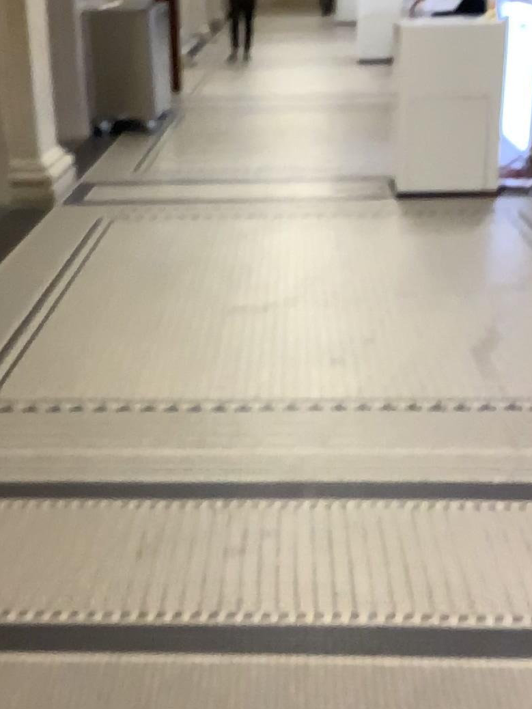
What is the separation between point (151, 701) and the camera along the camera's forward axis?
221cm

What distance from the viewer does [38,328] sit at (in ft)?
14.5

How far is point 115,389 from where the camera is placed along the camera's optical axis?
12.6ft

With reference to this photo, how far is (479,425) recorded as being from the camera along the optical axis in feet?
11.5

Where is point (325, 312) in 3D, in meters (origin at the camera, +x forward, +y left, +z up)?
(4.59, -0.25, 0.17)

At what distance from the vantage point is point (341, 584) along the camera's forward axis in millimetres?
2653

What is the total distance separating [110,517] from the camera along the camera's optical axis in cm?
298

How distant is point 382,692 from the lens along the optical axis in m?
2.26

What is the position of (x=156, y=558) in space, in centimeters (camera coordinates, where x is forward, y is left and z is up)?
(277, 27, -51)

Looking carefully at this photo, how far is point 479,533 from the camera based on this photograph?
2881 millimetres

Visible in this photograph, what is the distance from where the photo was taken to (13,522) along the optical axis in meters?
2.95

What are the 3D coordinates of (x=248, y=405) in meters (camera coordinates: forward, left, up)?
(3.70, 0.06, -0.17)
